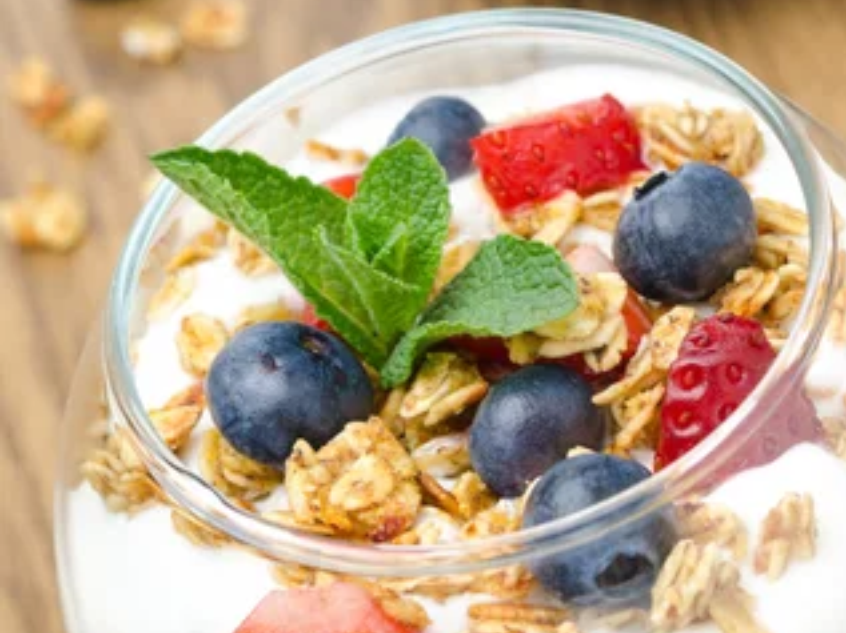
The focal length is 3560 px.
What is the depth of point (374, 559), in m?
0.318
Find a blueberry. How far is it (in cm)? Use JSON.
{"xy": [284, 388], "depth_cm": 33.5}
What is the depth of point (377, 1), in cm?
48.6
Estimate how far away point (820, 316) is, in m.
0.331
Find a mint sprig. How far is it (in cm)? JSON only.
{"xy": [377, 249], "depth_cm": 34.5}
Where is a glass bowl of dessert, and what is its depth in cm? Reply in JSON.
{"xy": [540, 516], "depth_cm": 32.3}
